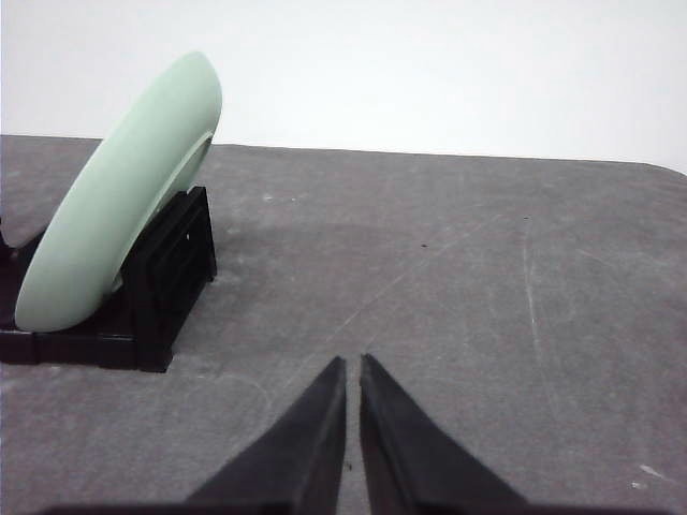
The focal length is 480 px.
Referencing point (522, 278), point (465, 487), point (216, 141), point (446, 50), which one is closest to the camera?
point (465, 487)

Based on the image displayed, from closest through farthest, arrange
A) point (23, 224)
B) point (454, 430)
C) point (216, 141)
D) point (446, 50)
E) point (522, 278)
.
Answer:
point (454, 430)
point (522, 278)
point (23, 224)
point (446, 50)
point (216, 141)

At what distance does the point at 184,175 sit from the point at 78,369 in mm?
138

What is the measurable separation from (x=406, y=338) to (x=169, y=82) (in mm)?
216

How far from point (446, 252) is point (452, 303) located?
82 mm

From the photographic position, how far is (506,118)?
68.3cm

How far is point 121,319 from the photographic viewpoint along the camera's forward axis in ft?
0.986

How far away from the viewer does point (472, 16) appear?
24.54 inches

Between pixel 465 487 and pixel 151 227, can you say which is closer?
pixel 465 487

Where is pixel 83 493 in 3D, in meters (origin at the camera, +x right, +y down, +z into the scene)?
(-0.128, 0.113, 0.231)

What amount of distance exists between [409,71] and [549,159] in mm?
241

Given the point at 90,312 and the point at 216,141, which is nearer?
the point at 90,312

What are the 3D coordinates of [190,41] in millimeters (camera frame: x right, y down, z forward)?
(-214, -283, 643)

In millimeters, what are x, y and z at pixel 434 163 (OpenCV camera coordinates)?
(112, -128, 671)

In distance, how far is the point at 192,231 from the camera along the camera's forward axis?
13.54 inches

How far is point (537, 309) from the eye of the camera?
0.374 m

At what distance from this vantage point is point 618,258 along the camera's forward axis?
451 mm

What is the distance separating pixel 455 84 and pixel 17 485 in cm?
62.9

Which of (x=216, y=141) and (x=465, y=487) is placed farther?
(x=216, y=141)

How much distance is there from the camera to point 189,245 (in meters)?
0.340

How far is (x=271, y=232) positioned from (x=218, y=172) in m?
0.185

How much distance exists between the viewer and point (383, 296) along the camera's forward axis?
38.3 cm

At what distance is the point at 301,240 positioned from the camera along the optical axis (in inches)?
18.18
